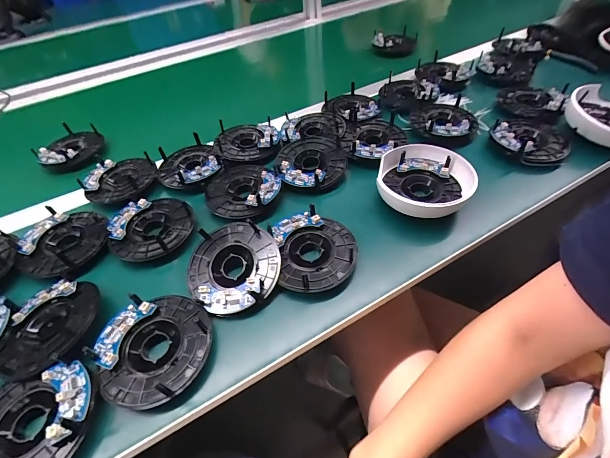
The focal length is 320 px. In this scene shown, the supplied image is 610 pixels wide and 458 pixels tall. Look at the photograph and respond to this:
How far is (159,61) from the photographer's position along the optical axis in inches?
37.52

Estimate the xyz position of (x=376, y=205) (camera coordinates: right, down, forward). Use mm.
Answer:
(95, -32, 424)

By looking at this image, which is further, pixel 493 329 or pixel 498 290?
pixel 498 290

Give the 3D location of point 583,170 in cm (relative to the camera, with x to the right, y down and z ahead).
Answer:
(39.1, -8.2, 44.6)

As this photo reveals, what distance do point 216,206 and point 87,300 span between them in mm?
172

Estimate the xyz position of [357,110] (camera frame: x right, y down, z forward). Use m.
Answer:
(0.087, -0.198, 0.533)

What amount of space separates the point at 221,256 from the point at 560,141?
19.65 inches

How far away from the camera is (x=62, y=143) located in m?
0.552

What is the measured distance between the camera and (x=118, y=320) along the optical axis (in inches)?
12.00

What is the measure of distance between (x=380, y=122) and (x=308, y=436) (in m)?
0.857

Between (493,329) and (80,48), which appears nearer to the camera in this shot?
(493,329)

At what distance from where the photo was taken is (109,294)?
37.7 cm

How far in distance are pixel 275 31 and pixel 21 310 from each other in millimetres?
1058

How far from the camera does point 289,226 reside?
36.7 centimetres

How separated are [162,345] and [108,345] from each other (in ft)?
0.149

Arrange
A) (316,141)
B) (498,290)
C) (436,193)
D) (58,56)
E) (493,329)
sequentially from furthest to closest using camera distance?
(58,56), (498,290), (316,141), (436,193), (493,329)

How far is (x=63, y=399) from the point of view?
0.854 ft

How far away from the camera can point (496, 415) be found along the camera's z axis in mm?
286

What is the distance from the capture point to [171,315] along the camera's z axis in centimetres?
32.1

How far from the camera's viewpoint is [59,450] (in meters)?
0.247

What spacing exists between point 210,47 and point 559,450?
3.944 feet

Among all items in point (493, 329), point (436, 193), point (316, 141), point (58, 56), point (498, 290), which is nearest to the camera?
point (493, 329)

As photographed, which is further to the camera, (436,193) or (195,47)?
(195,47)
